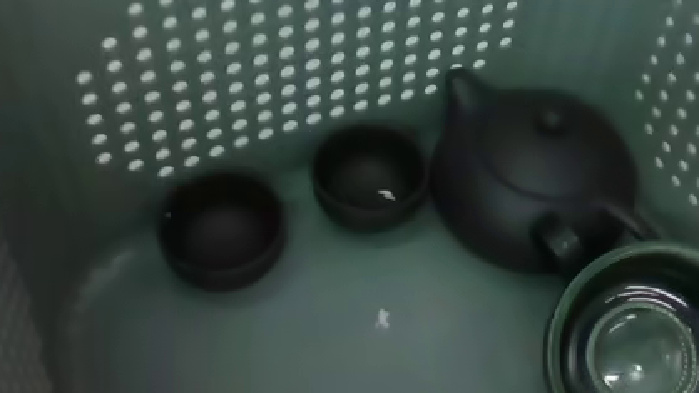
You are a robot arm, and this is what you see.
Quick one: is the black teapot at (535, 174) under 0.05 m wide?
No
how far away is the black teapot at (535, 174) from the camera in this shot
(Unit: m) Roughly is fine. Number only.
0.37
